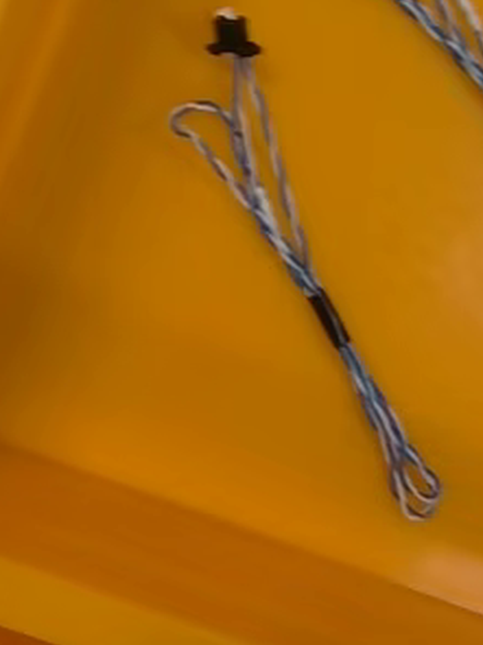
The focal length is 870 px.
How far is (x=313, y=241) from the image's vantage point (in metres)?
0.25

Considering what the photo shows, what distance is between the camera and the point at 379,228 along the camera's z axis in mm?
252

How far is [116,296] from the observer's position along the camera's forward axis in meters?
0.24

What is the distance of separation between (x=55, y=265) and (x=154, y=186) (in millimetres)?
35

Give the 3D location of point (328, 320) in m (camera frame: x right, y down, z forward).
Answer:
(0.025, -0.001, 0.251)

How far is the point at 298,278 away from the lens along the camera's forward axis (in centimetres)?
24.8

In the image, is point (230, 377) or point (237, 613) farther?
point (230, 377)

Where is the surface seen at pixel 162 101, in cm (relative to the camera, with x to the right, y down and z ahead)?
(-2.2, -6.2, 23.8)

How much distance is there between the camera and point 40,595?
18.8 centimetres

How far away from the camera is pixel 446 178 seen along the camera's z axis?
0.25 metres

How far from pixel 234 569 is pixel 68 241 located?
3.97 inches

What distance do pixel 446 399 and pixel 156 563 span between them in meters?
0.10

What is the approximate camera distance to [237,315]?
25.0 centimetres

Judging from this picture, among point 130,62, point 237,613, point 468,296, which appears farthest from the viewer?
point 468,296

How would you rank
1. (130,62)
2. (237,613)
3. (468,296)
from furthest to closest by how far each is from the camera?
(468,296)
(130,62)
(237,613)

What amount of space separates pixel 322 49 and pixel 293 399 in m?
0.10

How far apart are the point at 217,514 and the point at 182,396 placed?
37mm

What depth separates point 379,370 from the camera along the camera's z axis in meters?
0.26

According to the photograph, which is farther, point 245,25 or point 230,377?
point 230,377

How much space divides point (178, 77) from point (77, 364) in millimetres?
86

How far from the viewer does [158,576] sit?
0.21m

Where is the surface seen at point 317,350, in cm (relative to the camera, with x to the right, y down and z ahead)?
(2.2, 0.8, 25.5)
